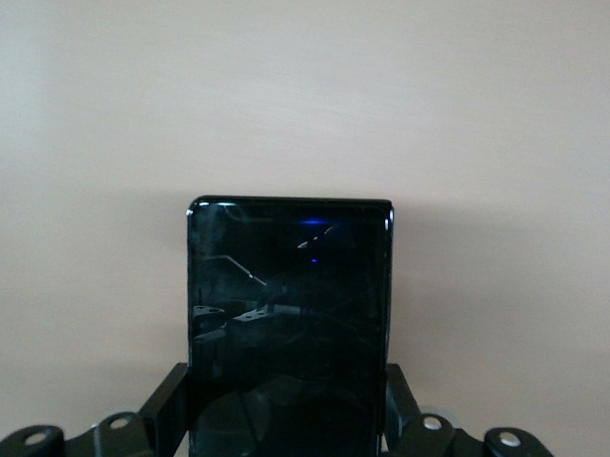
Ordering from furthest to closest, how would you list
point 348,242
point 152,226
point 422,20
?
point 152,226 > point 422,20 > point 348,242

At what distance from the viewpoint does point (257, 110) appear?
0.197 metres

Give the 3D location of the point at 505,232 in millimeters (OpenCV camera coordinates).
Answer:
(105, 2, 199)

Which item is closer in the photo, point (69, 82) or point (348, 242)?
point (348, 242)

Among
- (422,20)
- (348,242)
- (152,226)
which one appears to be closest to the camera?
(348,242)

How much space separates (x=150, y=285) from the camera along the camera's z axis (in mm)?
217

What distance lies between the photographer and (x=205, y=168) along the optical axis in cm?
20.4

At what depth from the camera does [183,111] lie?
199mm

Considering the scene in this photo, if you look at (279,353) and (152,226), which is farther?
(152,226)

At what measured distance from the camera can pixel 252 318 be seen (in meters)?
0.130

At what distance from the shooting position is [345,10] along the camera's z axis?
0.186 meters

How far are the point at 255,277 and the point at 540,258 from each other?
0.520ft

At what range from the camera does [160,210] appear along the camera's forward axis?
0.687 feet

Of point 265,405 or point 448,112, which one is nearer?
point 265,405

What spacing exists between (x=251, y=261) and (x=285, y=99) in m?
0.102

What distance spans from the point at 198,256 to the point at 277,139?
91 mm

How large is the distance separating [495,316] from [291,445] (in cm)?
13.5

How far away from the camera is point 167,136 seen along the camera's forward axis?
202 mm

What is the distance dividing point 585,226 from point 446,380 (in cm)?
11.1

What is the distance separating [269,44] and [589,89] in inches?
6.24

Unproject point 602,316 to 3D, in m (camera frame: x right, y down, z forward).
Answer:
(0.161, 0.048, 0.204)

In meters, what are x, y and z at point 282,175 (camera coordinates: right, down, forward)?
(-0.012, -0.028, 0.202)

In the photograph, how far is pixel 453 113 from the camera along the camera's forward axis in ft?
0.627
